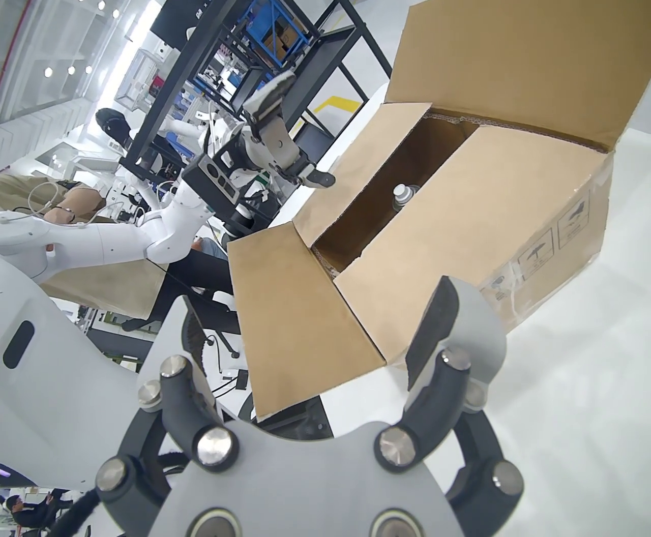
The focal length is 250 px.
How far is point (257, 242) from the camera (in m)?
0.388
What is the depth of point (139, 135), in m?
0.686
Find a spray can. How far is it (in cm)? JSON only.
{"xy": [403, 192], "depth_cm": 32.1}
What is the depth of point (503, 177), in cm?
20.0
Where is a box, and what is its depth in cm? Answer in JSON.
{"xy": [507, 109], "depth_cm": 20.8}
